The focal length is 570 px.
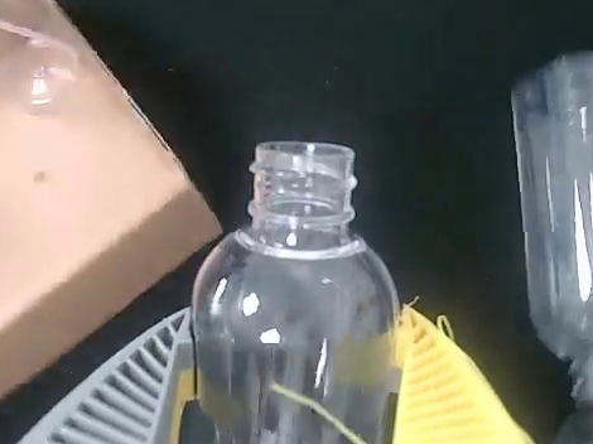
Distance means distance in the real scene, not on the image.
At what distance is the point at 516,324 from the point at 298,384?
0.565ft

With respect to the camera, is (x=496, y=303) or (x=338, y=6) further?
(x=338, y=6)

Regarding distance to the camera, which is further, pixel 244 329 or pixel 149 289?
pixel 149 289

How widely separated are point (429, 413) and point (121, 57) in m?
0.368

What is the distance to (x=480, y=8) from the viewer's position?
339 mm

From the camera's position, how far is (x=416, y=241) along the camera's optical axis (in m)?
0.281

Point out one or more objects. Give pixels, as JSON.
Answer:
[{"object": "clear bottle", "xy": [292, 289]}]

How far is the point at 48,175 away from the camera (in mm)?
360

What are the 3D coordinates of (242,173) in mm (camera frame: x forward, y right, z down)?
(324, -30, -27)

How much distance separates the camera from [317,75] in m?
0.351

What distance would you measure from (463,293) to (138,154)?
0.674 feet

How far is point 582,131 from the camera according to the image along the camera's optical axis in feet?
0.656

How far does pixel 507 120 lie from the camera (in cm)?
30.0

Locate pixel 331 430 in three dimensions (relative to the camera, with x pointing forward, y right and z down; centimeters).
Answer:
(11.1, 0.7, 4.1)

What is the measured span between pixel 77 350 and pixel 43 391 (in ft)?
0.089

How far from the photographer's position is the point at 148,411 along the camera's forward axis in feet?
0.317

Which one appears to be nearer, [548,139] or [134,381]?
[134,381]

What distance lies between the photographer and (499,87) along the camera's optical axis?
311 mm
